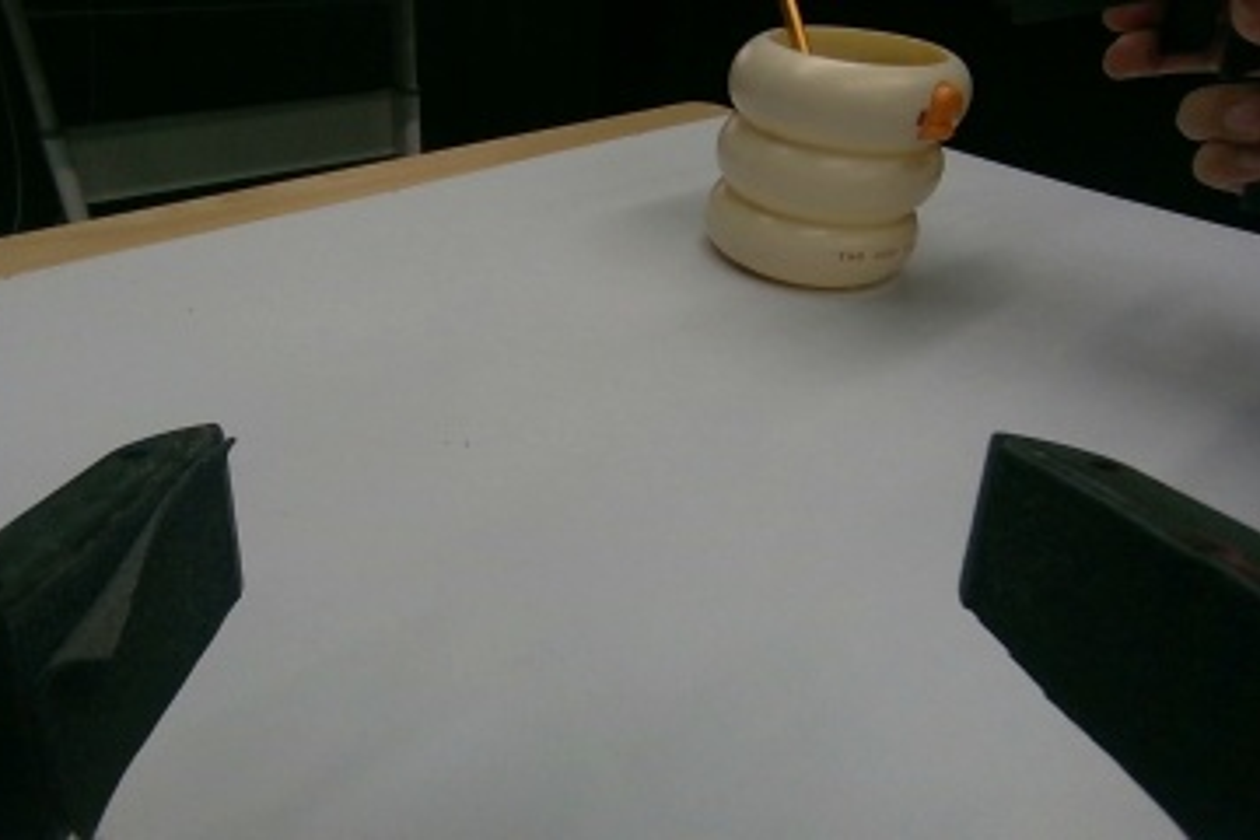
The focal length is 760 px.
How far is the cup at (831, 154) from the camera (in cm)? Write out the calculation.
Actual size ~ 9.9 cm
Endpoints: (721, 122), (936, 186)
Size in the image = sqrt((936 - 721)**2 + (186 - 122)**2) = 224 px
Depth = focal length * actual size / size in the image = 760 * 9.9 / 224 = 33.6 cm
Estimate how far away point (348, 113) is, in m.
1.740
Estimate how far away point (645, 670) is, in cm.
19.4
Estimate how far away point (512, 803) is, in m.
0.165
